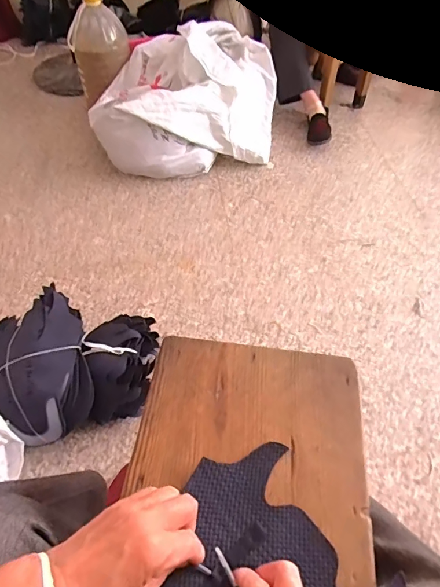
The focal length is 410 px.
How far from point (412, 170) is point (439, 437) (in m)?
0.94

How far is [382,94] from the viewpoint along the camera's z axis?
1747 mm

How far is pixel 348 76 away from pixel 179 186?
3.267ft

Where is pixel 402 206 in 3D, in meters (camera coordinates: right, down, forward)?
(0.565, -0.269, 1.281)

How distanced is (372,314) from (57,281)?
0.81 metres

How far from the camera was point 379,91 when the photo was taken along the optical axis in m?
1.76

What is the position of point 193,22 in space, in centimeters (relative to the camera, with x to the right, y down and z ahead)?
(-8.2, -84.6, 128.9)

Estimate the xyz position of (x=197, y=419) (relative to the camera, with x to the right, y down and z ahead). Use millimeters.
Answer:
(-24, 134, 435)

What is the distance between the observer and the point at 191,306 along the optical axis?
103.8cm

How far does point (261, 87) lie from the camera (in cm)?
139.4

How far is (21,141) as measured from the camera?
1.44m

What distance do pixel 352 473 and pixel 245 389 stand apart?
134mm

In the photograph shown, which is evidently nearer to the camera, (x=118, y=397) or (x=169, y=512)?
(x=169, y=512)

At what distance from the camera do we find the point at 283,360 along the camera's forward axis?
0.48 metres

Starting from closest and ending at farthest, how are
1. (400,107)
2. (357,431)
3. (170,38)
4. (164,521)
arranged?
(164,521)
(357,431)
(170,38)
(400,107)

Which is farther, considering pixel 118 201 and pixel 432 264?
pixel 118 201

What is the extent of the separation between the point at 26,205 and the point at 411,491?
4.050 ft

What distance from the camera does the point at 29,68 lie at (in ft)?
5.71

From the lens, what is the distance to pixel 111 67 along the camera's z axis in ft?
4.62

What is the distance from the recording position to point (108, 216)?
1231mm

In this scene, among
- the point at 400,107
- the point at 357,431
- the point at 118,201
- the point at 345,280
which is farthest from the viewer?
the point at 400,107

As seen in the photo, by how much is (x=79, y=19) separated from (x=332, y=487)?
59.70 inches

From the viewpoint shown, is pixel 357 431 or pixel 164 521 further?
pixel 357 431
